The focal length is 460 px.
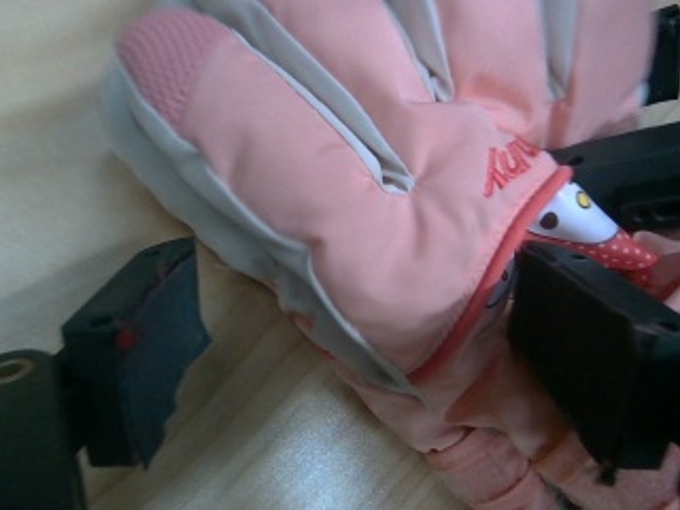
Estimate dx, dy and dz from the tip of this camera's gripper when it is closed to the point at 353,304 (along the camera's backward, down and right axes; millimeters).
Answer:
(29, 7, -1)

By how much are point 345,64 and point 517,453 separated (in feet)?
0.31

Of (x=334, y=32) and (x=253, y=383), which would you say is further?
(x=253, y=383)

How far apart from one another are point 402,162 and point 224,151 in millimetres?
34

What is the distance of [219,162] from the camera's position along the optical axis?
0.288 feet

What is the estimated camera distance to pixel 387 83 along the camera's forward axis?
8.9cm

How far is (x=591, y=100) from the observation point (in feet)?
0.36

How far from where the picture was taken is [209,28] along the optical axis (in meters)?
0.09

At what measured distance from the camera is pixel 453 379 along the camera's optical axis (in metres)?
0.10

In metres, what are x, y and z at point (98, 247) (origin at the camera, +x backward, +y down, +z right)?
(-0.113, -0.002, -0.061)

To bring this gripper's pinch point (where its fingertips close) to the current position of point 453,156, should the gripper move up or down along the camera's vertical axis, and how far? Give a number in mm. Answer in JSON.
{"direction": "up", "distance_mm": 20}

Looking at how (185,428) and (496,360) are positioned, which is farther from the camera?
(185,428)

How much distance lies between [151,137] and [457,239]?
64 millimetres

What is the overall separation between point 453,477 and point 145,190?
0.360 feet

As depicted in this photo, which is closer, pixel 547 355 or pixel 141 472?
pixel 547 355

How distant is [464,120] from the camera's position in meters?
0.09

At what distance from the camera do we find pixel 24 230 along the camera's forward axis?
0.11 m

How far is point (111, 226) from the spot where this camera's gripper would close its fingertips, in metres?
0.06

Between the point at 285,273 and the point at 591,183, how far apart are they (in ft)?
0.22

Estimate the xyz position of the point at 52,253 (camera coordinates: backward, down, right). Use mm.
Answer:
(-108, 0, -70)

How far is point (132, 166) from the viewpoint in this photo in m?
0.10

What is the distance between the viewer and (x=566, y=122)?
109 mm

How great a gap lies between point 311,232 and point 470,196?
29mm

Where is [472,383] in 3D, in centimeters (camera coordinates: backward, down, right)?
(-8.8, 2.4, 2.5)

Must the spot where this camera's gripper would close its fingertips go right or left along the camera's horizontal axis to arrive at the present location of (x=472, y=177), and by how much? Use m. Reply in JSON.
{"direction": "right", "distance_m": 0.021}
